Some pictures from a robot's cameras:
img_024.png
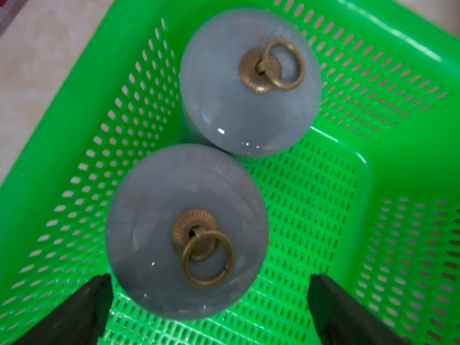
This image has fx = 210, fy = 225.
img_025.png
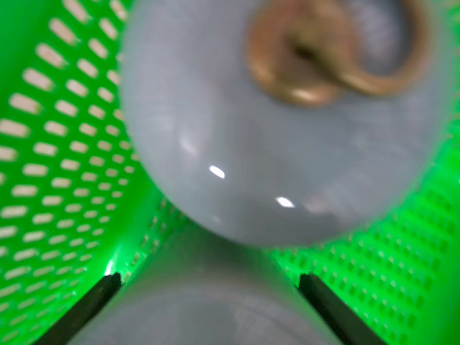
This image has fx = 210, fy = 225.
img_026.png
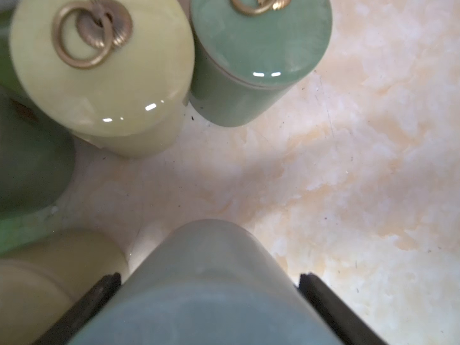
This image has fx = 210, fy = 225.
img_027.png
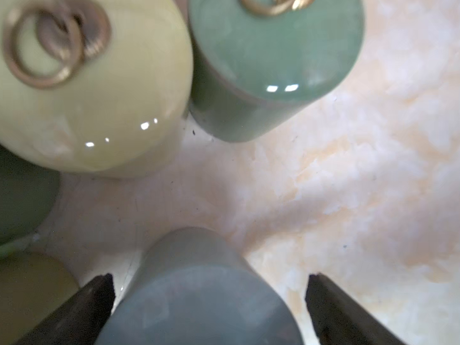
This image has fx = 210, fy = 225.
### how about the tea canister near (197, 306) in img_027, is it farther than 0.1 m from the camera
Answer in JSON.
{"value": false}

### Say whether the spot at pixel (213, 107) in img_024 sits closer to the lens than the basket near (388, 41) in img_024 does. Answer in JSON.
{"value": true}

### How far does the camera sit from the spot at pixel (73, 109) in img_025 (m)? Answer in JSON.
{"value_m": 0.067}

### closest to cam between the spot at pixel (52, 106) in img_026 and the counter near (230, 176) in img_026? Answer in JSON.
{"value": "spot at pixel (52, 106) in img_026"}

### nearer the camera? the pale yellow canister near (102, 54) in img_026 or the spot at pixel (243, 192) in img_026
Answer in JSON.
{"value": "pale yellow canister near (102, 54) in img_026"}

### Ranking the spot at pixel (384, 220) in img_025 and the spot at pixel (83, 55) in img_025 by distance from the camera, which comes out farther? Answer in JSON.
{"value": "spot at pixel (384, 220) in img_025"}

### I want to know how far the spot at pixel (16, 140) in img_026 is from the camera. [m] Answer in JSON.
{"value_m": 0.092}

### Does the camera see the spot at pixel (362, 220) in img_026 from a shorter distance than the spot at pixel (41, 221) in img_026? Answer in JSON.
{"value": false}

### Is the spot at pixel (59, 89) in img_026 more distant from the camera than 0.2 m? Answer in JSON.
{"value": false}

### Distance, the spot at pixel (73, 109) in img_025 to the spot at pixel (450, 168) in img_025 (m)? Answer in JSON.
{"value_m": 0.199}

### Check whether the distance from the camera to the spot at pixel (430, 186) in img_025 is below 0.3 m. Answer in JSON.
{"value": true}

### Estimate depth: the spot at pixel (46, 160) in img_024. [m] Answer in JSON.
{"value_m": 0.083}

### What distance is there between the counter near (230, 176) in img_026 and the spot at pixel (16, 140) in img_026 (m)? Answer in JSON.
{"value_m": 0.143}

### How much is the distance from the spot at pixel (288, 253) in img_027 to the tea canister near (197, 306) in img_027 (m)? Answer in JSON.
{"value_m": 0.119}

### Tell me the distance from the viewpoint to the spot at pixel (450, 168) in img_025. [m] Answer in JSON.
{"value_m": 0.141}

